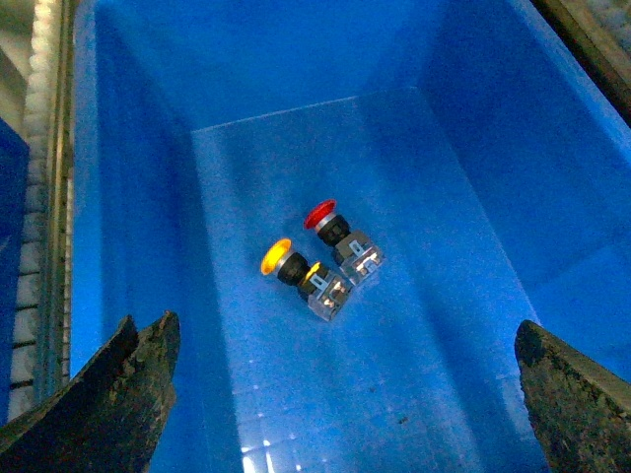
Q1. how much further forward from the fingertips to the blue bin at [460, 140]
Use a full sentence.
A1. The remaining forward travel before the fingers are even with the blue bin at [460, 140] is 34 centimetres.

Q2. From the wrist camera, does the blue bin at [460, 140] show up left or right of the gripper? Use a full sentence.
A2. Horizontally, the blue bin at [460, 140] is offset from the gripper to the right.

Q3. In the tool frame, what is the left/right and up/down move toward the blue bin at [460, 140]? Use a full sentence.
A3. The in-plane displacement from the gripper axis to the blue bin at [460, 140] amounts to 15 centimetres to the right and 5 centimetres down.

